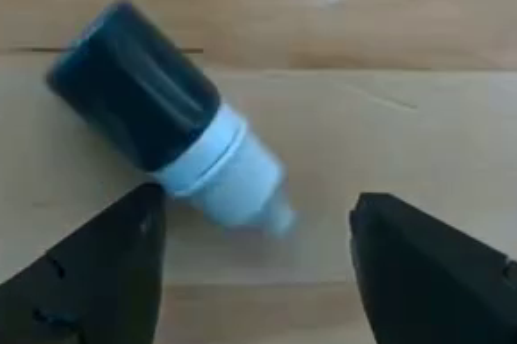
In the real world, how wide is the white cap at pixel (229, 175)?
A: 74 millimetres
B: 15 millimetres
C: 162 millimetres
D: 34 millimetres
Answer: B: 15 millimetres
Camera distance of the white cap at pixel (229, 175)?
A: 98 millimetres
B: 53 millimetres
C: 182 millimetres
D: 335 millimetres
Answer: A: 98 millimetres
